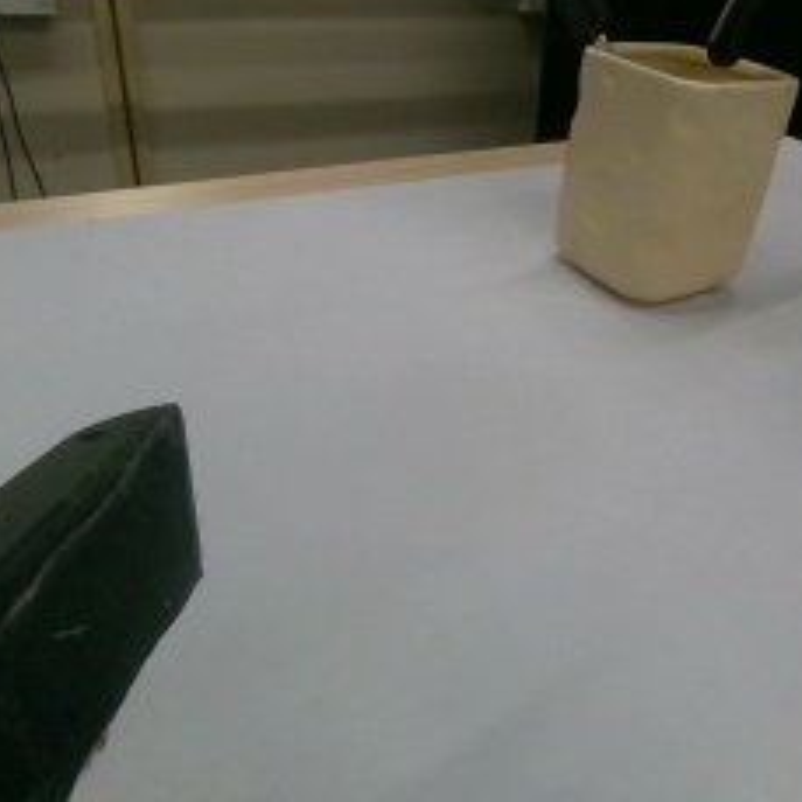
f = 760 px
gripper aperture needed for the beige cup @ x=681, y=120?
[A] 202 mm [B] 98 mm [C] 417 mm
[B]
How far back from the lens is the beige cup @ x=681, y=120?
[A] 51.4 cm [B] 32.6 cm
[B]
